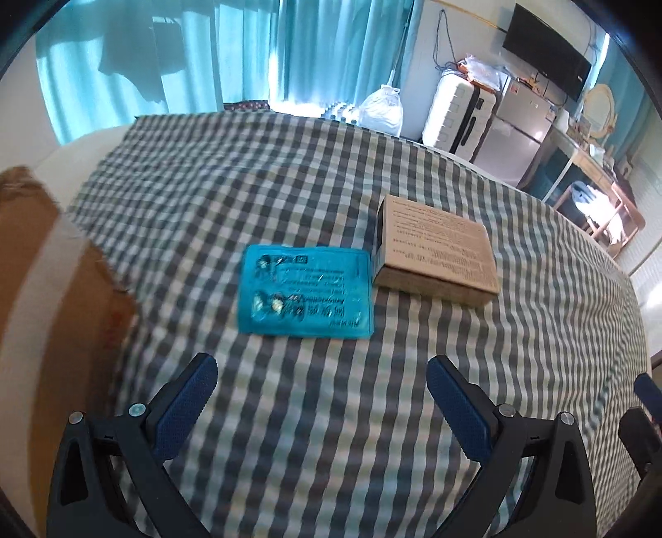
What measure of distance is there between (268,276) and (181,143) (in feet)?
0.79

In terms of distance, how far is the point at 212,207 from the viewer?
0.677 ft

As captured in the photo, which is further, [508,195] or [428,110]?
[428,110]

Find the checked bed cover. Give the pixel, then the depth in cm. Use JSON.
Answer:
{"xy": [331, 414], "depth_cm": 14.9}

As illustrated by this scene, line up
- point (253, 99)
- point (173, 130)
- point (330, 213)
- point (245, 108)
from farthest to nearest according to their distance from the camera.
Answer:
1. point (253, 99)
2. point (245, 108)
3. point (173, 130)
4. point (330, 213)

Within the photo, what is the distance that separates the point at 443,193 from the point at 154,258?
288mm

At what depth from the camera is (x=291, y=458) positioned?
0.13m

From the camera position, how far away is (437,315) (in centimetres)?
18.4

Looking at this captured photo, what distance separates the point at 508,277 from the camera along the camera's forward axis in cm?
20.7

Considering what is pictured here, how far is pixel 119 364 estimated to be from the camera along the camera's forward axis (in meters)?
0.14

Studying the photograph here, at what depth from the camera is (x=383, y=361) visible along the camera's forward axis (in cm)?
16.8

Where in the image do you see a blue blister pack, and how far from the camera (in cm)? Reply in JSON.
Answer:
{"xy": [305, 295], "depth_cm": 17.5}

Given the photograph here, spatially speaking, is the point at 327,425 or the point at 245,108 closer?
the point at 327,425

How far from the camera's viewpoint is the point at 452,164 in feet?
0.81

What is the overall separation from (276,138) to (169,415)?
0.28 meters

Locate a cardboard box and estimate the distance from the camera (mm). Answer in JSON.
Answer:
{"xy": [437, 255], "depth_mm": 173}

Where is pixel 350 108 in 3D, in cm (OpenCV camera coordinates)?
(17.8, -108.7, 130.7)

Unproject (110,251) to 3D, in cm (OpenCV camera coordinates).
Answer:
(-20.5, -3.1, 18.3)

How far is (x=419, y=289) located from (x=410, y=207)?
0.220 ft

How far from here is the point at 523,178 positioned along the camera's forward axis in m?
1.30
